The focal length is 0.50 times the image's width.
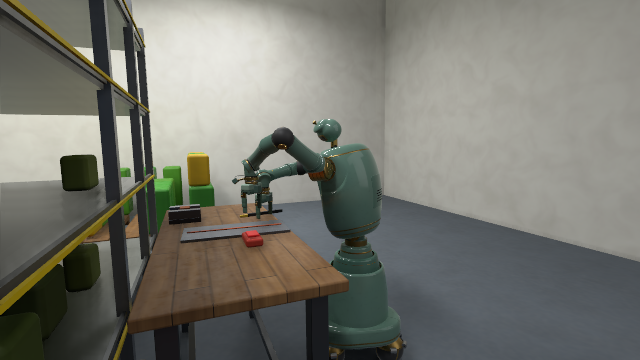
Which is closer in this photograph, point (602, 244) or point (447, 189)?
point (602, 244)

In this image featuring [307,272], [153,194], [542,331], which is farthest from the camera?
[153,194]

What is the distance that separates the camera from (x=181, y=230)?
5.266 feet

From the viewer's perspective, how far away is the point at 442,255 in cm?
350.3

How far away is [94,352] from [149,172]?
6.382ft

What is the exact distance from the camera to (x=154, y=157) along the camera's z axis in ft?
18.75

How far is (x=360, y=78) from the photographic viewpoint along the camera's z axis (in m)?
7.01

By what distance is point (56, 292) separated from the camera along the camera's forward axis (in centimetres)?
157.4

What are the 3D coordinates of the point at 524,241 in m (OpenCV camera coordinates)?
(2.465, 0.741, 3.945)

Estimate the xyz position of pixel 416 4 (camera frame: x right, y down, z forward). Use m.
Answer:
(1.806, -3.285, 6.127)

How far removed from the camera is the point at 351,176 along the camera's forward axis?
1.61 m

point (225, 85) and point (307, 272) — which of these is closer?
point (307, 272)

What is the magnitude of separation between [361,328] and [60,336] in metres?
1.42

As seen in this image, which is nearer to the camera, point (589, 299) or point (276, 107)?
point (589, 299)

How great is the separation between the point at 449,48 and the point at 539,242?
333.0 centimetres

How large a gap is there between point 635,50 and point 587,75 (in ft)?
1.43

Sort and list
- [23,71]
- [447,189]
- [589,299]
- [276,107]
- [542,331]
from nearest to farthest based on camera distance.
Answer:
[23,71], [542,331], [589,299], [447,189], [276,107]

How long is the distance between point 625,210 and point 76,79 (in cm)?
460.7

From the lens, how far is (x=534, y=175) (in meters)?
4.20

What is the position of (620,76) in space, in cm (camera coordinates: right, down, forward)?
(303.7, -104.6, 330.9)

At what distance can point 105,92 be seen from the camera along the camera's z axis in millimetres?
1556

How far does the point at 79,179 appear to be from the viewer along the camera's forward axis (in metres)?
2.09

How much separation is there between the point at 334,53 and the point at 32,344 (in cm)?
655.5
